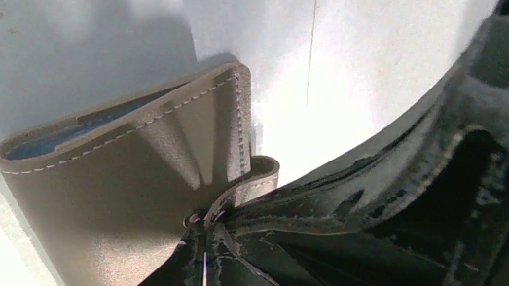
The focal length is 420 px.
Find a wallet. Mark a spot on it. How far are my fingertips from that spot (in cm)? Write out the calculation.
Where the fingertips would meet: at (205, 233), depth ≈ 14.9 cm
Wallet: at (139, 164), depth ≈ 12.6 cm
Forward = object depth - fingertip depth = 12.6 - 14.9 = -2.3 cm
Right of the fingertips ≈ -2.0 cm
Down from the fingertips ≈ -2.3 cm
Total distance = √(forward² + right² + down²) = √((-2.3)² + (-2.0)² + (-2.3)²) = 3.8 cm
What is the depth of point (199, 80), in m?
0.125
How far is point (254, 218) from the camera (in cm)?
13.2
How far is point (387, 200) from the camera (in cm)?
7.2
